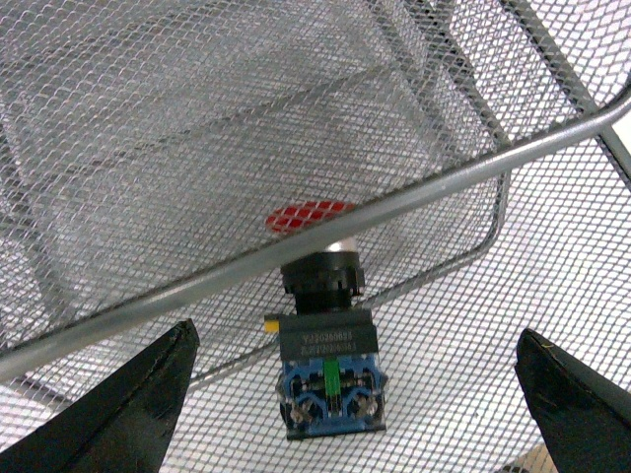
Report the depth difference of the spot at pixel (308, 265) with respect to the spot at pixel (406, 186). Answer in inches.
Answer: That's about 1.2 in.
I'm wondering how far the button near (330, 370) is from the spot at pixel (188, 270). Answer in inches.
Answer: Close to 2.3 in.
i need the depth for the button near (330, 370)
Answer in inches.
Answer: 5.1 in from the camera.
If you measured from the camera, how much farther would the spot at pixel (307, 350) be than the spot at pixel (164, 419) in inches?
Answer: Estimated 1.7 in.
Give an estimate of the distance between the spot at pixel (406, 186) and the spot at pixel (308, 265). Answer in inches.
Answer: Approximately 1.8 in.
What's the range from the camera to the spot at pixel (337, 335) in inches?
Answer: Roughly 5.1 in from the viewpoint.
How far away from the viewer does the spot at pixel (317, 425) sit in inches?
Answer: Somewhere near 5.0 in.
At what distance from the camera does the spot at pixel (188, 270) appear in inches?
Answer: 3.9 in from the camera.
